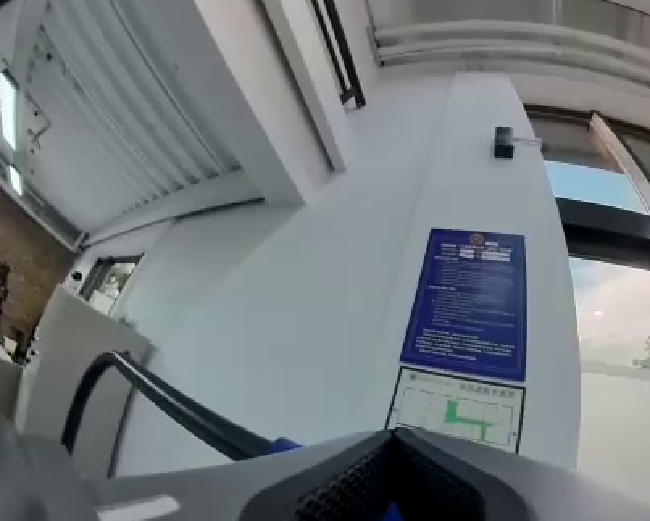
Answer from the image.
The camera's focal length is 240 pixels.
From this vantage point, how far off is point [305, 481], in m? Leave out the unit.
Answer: 0.057
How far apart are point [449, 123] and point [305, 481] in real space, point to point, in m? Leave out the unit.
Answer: 1.603
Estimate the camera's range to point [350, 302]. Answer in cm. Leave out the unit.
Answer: 71.2
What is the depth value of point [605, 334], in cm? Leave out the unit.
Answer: 52.6
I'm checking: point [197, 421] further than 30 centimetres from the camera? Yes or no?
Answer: No
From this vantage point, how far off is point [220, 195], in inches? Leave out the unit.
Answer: 59.7
